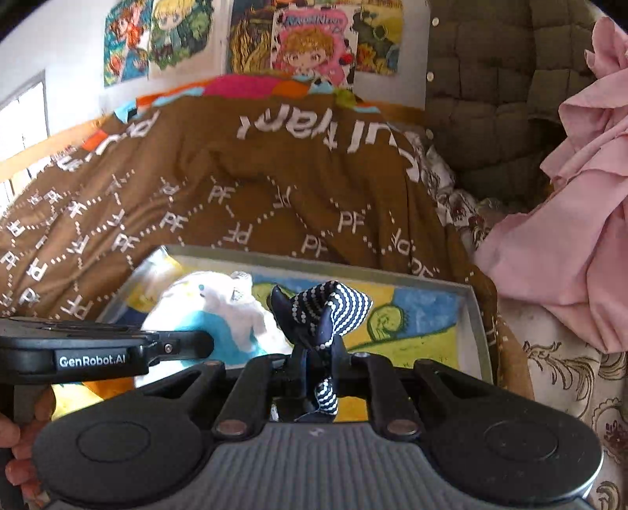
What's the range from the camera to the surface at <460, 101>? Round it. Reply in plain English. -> Along the camera's viewing axis, the surface at <460, 101> is 0.43 m out.
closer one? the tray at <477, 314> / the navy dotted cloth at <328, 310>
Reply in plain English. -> Of the two, the tray at <477, 314> and the navy dotted cloth at <328, 310>, the one nearest the camera is the navy dotted cloth.
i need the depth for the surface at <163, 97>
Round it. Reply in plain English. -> The camera sees the surface at <163, 97> at a depth of 0.48 m.
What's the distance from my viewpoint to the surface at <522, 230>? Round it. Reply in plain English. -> The estimated depth of the surface at <522, 230> from the camera is 0.25 m.
